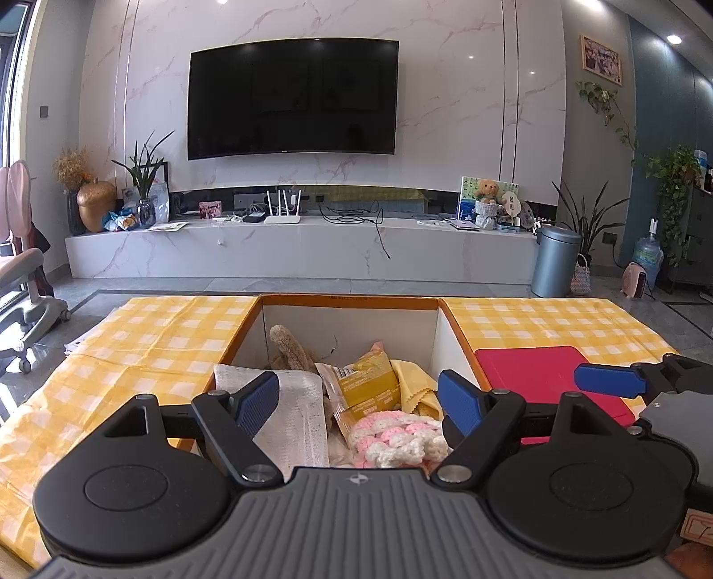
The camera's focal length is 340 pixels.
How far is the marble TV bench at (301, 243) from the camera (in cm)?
175.5
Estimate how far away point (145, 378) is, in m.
0.36
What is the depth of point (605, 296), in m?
1.67
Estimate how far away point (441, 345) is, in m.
0.35
